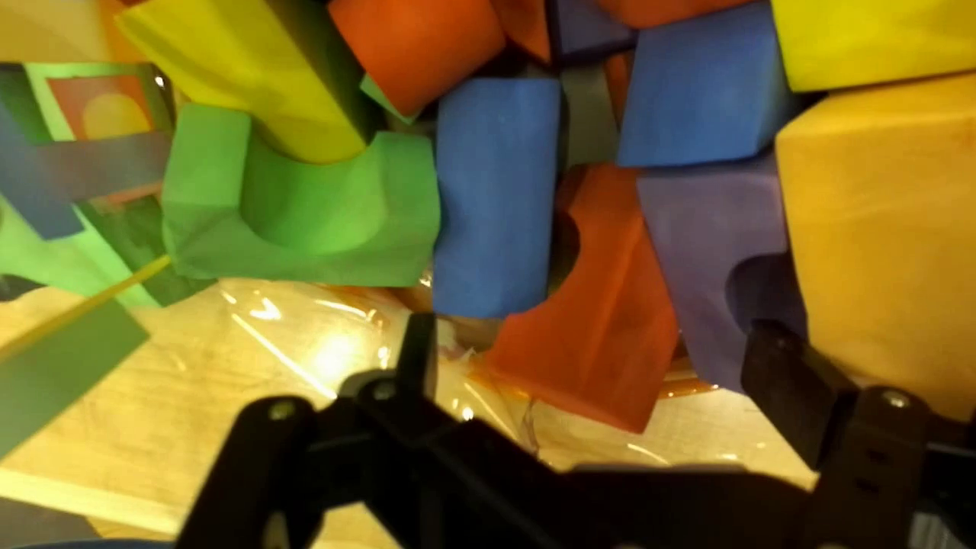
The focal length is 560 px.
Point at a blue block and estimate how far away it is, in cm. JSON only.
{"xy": [496, 198], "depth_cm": 16.1}
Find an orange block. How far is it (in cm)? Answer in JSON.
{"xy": [610, 327], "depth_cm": 15.9}
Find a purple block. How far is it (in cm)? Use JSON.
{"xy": [708, 221], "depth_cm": 14.0}
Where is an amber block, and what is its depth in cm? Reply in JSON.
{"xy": [877, 245], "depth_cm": 11.6}
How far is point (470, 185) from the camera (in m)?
0.16
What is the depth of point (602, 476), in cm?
9.5
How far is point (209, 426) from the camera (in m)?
0.27
